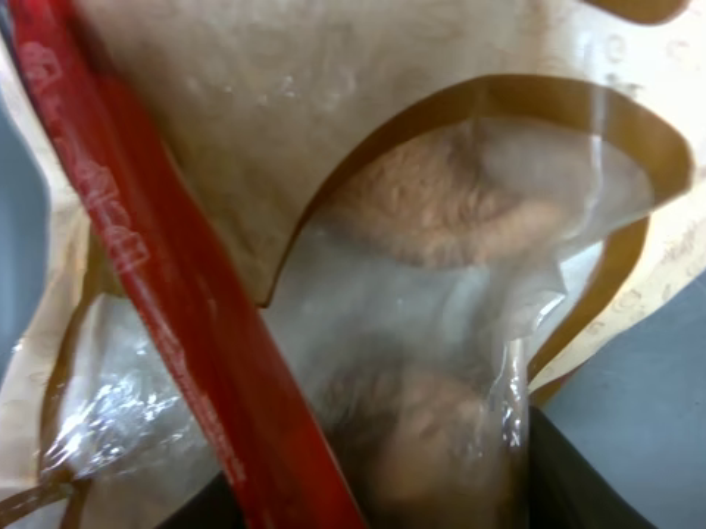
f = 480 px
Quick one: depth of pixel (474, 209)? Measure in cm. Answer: 8.9 cm
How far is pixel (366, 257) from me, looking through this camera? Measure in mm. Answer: 92 mm
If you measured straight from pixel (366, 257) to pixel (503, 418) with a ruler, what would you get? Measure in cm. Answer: 3.8 cm
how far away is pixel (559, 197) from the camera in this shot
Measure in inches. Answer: 3.5 in
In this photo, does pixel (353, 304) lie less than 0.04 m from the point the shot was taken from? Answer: no
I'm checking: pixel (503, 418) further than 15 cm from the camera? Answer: no
